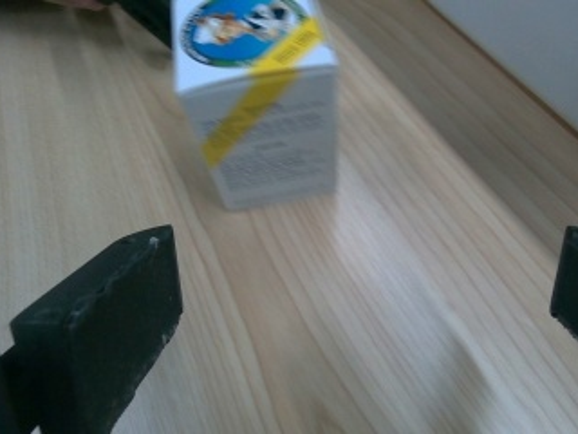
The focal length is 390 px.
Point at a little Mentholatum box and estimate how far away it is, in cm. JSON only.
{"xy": [255, 58], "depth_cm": 11.5}
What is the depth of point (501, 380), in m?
0.125
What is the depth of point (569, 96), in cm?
16.9
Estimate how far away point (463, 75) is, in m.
0.197
